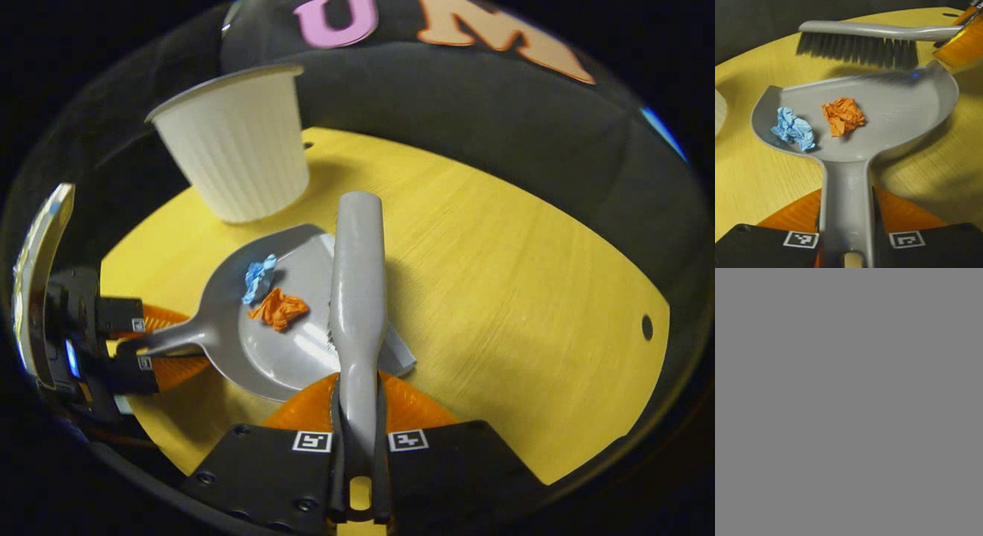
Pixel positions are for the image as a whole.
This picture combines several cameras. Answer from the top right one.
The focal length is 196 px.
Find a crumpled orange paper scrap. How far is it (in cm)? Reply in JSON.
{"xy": [842, 115], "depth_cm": 20.0}
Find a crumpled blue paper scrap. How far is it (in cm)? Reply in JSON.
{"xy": [793, 128], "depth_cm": 20.0}
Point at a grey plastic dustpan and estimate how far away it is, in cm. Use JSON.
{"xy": [890, 112], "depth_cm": 20.9}
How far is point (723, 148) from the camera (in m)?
0.223
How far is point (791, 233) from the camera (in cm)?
7.2
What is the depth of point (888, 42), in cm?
19.3
